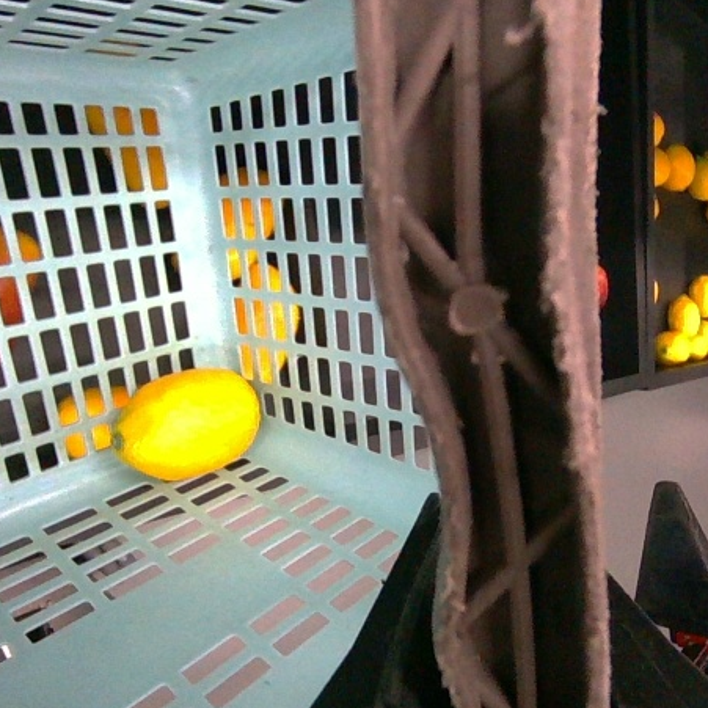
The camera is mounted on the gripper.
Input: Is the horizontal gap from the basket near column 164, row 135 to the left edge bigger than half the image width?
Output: no
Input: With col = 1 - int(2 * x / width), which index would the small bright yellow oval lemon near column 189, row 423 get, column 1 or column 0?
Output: column 1
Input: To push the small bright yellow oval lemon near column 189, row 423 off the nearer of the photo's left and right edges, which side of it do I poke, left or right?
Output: right
